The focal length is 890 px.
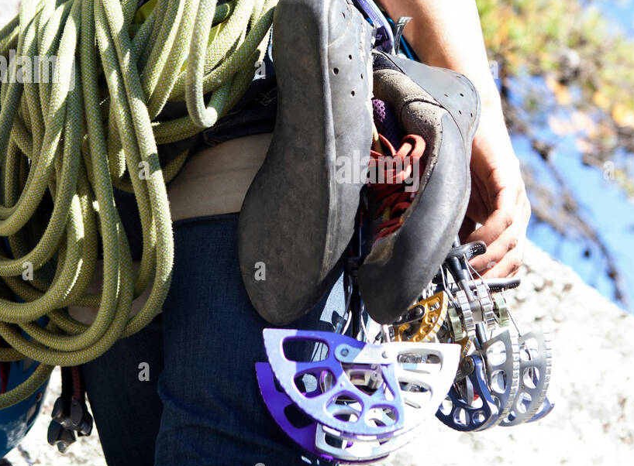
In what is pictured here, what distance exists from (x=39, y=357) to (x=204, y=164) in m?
0.31

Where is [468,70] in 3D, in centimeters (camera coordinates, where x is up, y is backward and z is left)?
(21, -116, -20)

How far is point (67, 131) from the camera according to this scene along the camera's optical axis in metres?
1.01

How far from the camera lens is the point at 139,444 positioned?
1250mm

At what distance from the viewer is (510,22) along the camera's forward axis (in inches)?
144

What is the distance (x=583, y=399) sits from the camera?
85.3 inches

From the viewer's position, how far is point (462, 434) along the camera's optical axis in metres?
2.06

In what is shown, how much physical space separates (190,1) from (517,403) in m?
0.65

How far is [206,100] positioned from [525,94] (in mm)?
3026

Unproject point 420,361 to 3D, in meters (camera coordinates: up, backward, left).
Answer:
(-0.16, -1.07, -0.13)

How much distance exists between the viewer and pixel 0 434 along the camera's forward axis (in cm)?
134

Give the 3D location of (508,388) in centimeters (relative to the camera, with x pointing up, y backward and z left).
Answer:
(-19, -108, -23)

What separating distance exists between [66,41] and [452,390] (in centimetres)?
64

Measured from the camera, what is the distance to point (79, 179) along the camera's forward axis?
3.39 ft

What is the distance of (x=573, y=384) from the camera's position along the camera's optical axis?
2.19 metres

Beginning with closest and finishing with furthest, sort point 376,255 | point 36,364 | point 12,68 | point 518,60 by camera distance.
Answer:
1. point 376,255
2. point 12,68
3. point 36,364
4. point 518,60

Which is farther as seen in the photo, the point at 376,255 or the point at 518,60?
the point at 518,60

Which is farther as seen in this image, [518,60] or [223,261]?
[518,60]

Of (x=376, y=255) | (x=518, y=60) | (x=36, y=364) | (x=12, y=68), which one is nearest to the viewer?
(x=376, y=255)

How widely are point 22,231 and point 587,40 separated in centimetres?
334

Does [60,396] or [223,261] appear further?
[60,396]

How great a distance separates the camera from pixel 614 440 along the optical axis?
6.90 ft

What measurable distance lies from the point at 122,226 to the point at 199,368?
20 cm
